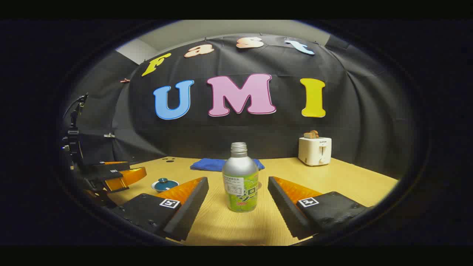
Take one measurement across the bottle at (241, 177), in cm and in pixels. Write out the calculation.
True size ≈ 6.1 cm
Opposite edges: (222, 175), (258, 179)
Apparent size = sqrt((258 - 222)^2 + (179 - 175)^2) = 36 px
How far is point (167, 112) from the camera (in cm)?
61.2
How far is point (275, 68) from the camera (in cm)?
55.6
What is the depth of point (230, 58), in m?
0.566
